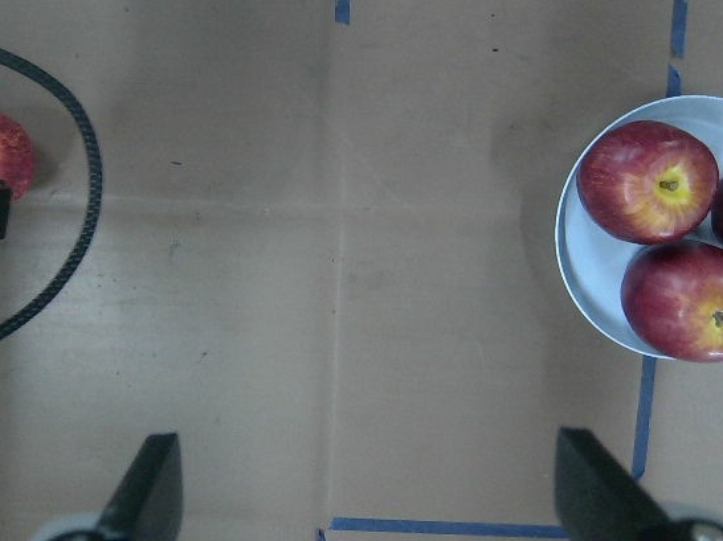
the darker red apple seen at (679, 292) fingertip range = 30.6cm
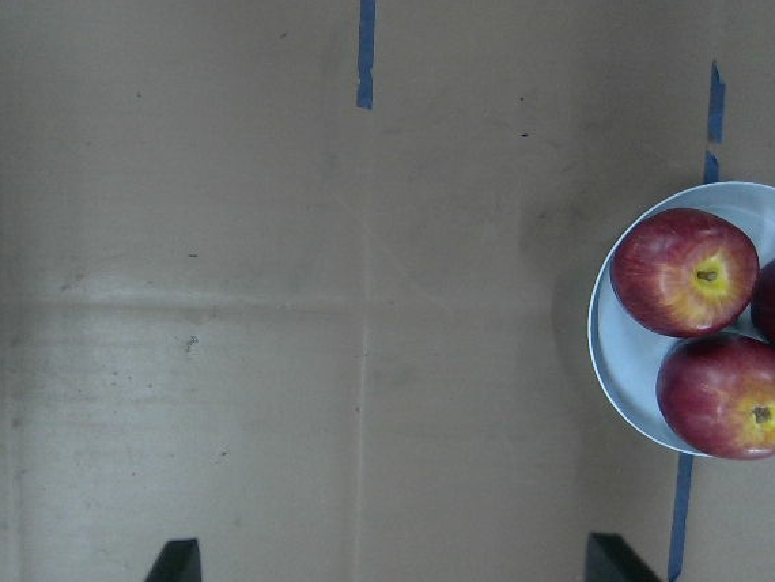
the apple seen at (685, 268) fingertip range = 28.4cm
